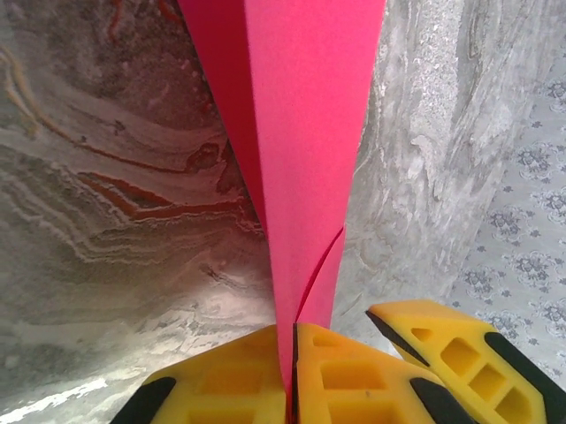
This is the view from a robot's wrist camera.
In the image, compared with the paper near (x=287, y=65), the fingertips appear lower.
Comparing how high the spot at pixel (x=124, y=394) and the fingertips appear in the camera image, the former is lower.
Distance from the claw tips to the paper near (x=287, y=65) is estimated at 72 millimeters.
